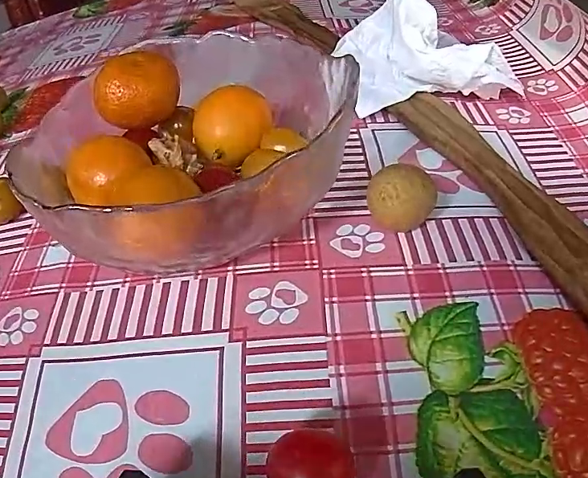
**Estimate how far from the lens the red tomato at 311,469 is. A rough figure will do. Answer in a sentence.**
As far as I can tell, the red tomato at 311,469 is 0.10 meters from the camera.

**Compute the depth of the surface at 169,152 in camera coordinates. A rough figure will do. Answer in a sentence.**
Measured from the camera, the surface at 169,152 is 0.18 meters away.

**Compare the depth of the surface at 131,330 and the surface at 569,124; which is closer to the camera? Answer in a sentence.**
Out of the surface at 131,330 and the surface at 569,124, closest to the camera is the surface at 131,330.

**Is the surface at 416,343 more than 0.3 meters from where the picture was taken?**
no

